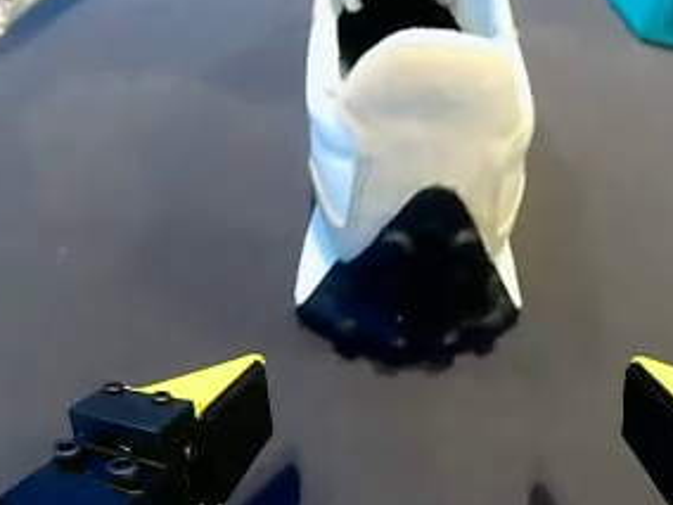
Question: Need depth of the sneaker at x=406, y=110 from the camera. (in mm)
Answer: 128mm.

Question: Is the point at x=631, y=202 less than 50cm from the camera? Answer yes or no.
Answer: Yes.

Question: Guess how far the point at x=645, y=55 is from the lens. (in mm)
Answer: 349mm.

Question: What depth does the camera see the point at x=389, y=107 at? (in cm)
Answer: 12.9cm.

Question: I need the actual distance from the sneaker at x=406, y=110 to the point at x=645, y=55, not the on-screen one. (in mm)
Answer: 357mm.

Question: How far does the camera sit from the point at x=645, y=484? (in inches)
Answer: 5.9in.

